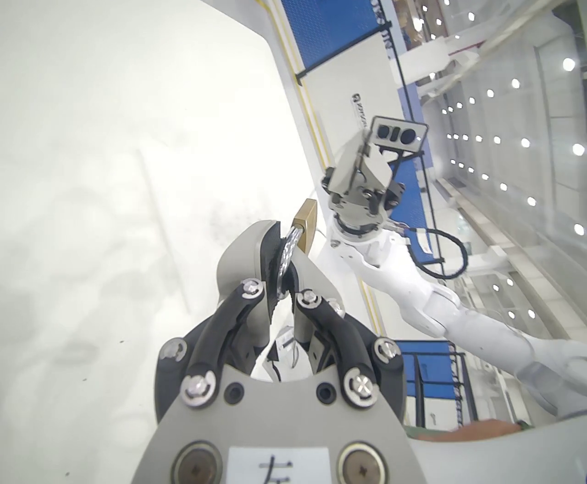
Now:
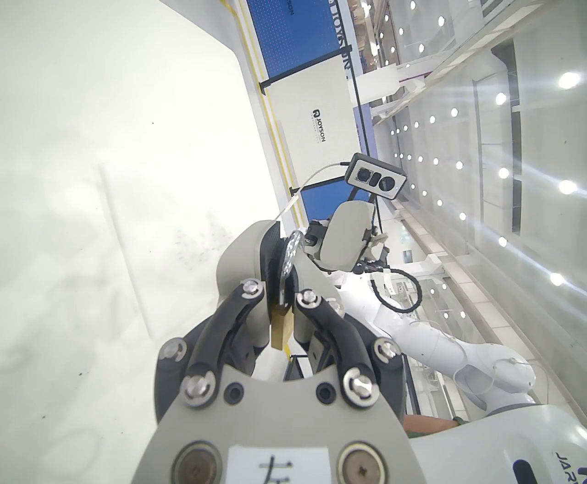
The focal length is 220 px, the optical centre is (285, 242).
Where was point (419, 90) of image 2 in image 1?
[473, 62]
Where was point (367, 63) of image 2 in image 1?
[411, 39]
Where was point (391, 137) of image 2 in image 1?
[443, 117]
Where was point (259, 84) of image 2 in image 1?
[296, 76]
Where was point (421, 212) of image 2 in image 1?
[482, 199]
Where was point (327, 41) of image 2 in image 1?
[364, 21]
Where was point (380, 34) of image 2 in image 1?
[423, 7]
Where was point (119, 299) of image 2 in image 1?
[160, 276]
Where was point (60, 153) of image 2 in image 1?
[103, 141]
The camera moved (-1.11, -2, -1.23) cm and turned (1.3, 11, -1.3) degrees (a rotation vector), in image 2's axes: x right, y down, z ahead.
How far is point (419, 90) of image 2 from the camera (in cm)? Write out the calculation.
In image 1: (473, 62)
Lens distortion: too large to triangulate
Depth by eye ~ 546.8 cm
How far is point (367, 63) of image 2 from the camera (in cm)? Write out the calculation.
In image 1: (411, 39)
Lens distortion: too large to triangulate
Depth by eye ~ 574.6 cm
